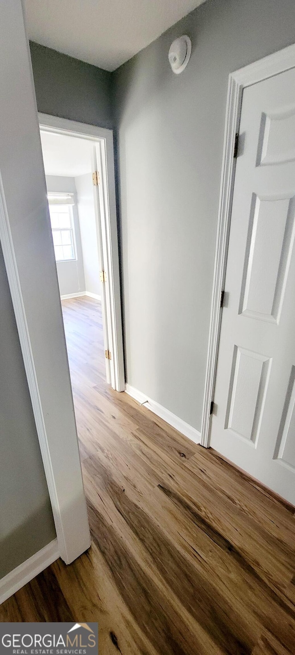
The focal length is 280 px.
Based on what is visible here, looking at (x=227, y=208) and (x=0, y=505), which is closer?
(x=0, y=505)

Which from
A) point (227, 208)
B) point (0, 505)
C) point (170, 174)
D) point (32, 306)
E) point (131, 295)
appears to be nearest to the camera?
point (32, 306)

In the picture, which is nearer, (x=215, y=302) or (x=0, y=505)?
(x=0, y=505)

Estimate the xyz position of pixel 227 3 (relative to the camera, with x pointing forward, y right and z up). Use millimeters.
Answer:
(1200, 344, 1393)

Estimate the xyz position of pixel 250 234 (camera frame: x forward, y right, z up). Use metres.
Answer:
(1.37, 0.50, 0.45)

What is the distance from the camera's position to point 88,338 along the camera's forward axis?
385cm

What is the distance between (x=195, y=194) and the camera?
1.54m

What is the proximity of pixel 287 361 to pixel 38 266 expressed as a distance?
3.89 feet

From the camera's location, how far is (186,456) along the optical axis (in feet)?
6.05

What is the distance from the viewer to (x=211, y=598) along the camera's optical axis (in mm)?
1137

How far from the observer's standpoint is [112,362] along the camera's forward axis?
255cm

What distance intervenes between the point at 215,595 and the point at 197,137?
2114 mm

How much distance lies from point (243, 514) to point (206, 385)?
70 cm

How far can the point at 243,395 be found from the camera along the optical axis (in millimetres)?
1605

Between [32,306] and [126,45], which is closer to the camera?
[32,306]

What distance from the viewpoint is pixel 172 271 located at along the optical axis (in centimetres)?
180

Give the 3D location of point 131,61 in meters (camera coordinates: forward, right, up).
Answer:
(1.71, -0.10, 1.63)

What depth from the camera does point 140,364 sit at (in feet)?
7.71

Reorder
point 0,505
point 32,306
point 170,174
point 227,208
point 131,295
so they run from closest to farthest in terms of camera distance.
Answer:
point 32,306
point 0,505
point 227,208
point 170,174
point 131,295

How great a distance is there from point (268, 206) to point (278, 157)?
0.63ft

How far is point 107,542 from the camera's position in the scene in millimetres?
1339

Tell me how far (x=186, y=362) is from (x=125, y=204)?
1.23 m

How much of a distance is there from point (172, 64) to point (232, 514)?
237 centimetres
